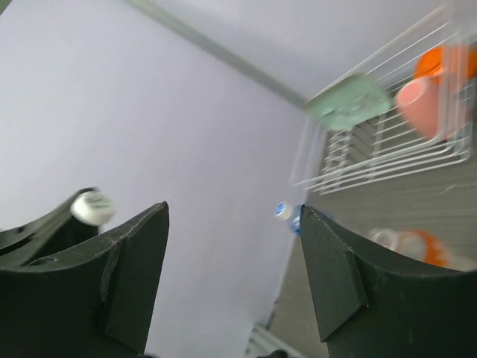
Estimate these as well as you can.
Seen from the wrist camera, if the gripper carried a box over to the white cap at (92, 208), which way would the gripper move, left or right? left
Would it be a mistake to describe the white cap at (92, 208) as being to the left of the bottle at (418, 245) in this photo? no
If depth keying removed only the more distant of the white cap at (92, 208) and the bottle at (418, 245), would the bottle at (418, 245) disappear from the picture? yes
